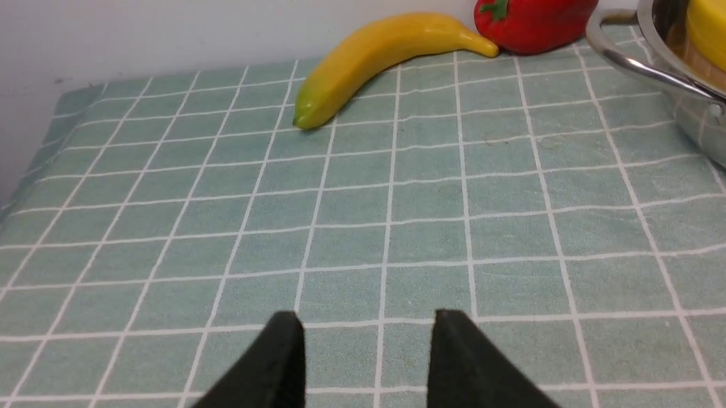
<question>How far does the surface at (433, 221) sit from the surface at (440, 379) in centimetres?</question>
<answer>26.0</answer>
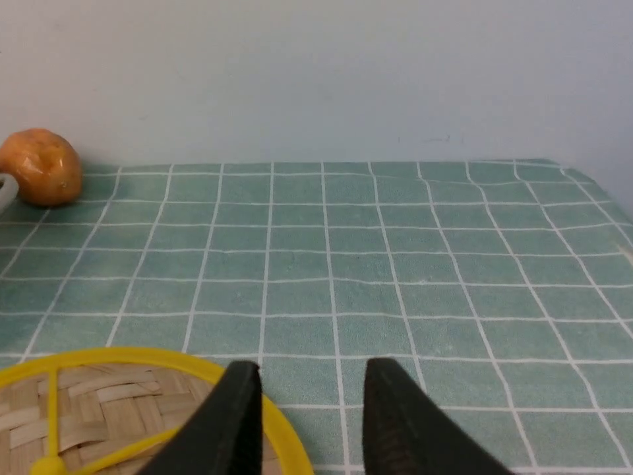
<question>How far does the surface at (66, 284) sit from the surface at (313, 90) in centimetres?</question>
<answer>26.7</answer>
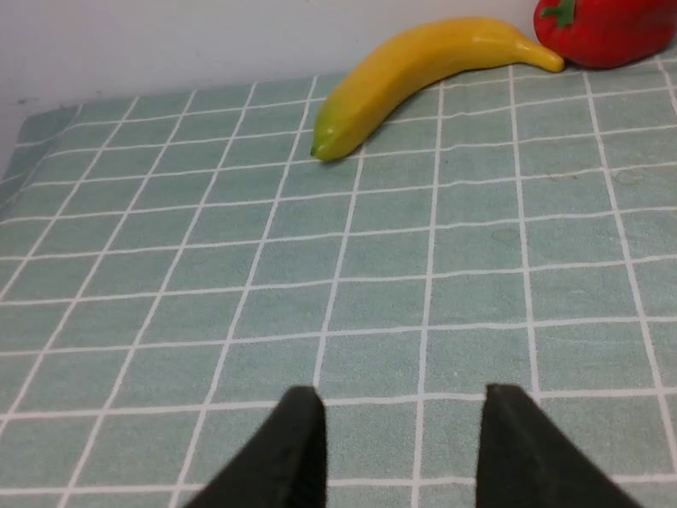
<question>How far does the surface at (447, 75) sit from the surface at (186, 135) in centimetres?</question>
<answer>18.1</answer>
